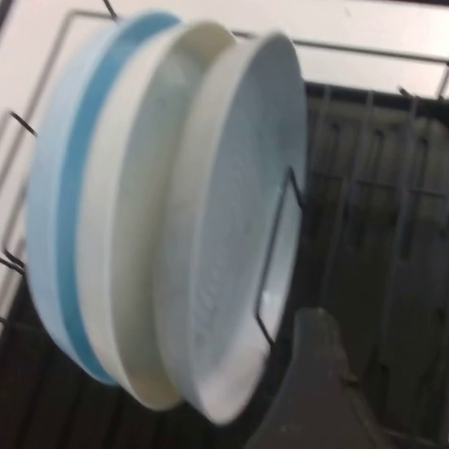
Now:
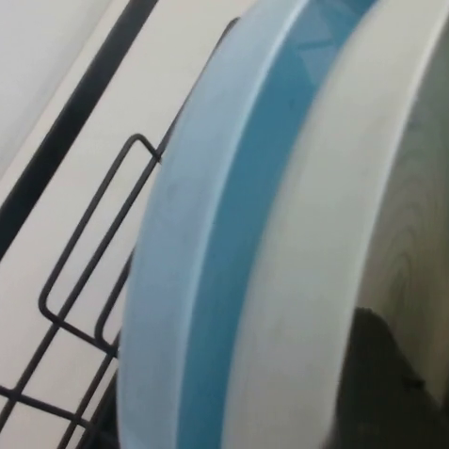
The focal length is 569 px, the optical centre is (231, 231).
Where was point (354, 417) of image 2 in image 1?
on the gripper
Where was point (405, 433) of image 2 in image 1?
on the gripper
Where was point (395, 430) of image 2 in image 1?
on the gripper
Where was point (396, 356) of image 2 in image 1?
on the gripper
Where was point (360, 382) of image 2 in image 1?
on the gripper
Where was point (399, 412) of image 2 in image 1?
on the gripper
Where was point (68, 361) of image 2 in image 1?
out of view
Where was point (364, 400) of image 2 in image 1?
on the gripper
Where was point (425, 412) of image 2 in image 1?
on the gripper
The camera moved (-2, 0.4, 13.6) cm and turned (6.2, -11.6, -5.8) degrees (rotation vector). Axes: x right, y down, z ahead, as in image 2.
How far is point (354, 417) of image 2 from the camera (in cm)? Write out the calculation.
Match in image 1: it moves with the camera, so can't triangulate
Depth by eye ≈ 7.3 cm
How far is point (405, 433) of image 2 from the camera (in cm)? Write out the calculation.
Match in image 1: it moves with the camera, so can't triangulate
Depth by eye ≈ 6.9 cm
